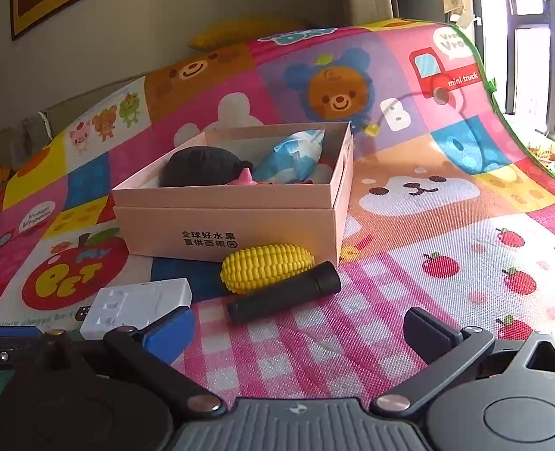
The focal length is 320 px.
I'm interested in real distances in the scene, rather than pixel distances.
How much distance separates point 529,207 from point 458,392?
359 millimetres

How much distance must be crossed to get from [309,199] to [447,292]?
11.6 cm

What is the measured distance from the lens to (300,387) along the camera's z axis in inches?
6.06

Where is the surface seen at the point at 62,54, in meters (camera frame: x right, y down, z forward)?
(-1.088, -0.851, 1.169)

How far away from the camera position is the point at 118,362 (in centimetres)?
7.4

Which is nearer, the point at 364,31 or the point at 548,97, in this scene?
the point at 364,31

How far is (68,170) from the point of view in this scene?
19.56 inches

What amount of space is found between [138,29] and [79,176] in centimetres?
102.5

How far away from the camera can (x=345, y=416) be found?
5.2cm

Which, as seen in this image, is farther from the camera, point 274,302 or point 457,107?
point 457,107

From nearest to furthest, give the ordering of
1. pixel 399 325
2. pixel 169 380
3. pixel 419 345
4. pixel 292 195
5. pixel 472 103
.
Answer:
pixel 169 380 < pixel 419 345 < pixel 399 325 < pixel 292 195 < pixel 472 103

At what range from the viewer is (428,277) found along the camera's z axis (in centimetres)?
21.4

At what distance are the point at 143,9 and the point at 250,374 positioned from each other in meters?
1.494

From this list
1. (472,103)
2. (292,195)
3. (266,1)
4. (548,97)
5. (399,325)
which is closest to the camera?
(399,325)

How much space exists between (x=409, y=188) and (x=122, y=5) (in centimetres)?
147.8

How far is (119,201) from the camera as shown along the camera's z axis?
0.866ft

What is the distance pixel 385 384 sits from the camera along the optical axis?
5.69 inches

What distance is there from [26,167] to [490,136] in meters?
0.860

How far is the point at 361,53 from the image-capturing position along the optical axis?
1.365 ft

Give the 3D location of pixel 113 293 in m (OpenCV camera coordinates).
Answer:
(-0.124, 0.050, 0.217)

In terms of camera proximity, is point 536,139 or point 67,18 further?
point 536,139

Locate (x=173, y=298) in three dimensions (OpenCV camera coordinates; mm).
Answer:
(-70, 48, 203)

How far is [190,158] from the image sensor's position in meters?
0.306
